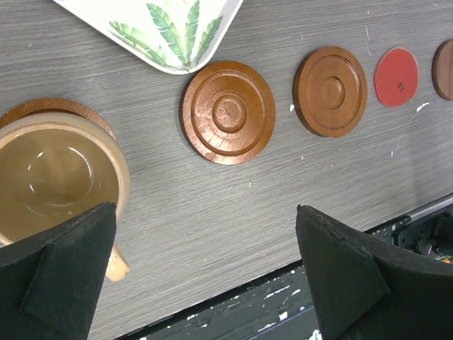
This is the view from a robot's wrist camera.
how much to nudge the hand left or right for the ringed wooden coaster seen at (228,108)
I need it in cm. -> Right: 2.2 centimeters
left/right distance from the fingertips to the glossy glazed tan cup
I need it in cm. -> Left: 13.5 centimeters
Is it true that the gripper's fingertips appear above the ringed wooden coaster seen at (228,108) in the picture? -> No
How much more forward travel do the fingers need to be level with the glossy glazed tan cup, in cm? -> 8.7 centimeters
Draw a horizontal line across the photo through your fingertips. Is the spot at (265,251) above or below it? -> Below
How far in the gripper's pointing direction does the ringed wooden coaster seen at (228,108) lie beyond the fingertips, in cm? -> 17.9 centimeters
